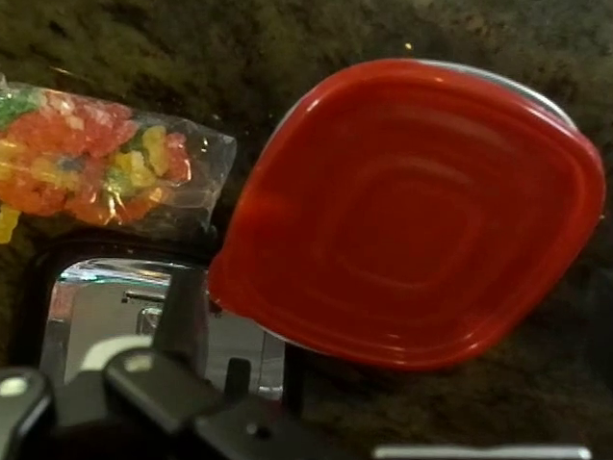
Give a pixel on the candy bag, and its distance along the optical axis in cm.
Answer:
[77,159], 37.5 cm

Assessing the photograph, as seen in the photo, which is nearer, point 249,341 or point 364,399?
point 249,341

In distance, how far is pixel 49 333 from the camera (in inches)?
14.62

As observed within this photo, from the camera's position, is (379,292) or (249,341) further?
(249,341)

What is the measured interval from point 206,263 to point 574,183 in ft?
0.660

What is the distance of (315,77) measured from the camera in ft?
1.245

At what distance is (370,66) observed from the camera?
278 mm

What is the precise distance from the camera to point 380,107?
11.24 inches

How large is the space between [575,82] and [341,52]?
0.427 ft

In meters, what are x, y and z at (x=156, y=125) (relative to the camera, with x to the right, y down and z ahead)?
(-0.082, -0.057, 0.380)

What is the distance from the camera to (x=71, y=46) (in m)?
0.357

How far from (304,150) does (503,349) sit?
0.951 feet

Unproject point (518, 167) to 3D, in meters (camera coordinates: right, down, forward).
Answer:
(0.091, -0.027, 0.313)

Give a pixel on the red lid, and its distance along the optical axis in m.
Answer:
(418, 213), 0.327 m

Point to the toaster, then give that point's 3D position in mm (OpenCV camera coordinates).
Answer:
(111, 294), at (-106, 35, 378)

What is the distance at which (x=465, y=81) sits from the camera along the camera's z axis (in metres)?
0.284

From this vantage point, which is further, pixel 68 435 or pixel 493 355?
pixel 493 355

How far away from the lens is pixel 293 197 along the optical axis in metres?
0.311

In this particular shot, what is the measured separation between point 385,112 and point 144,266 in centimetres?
16.9

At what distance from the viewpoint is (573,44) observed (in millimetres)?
380
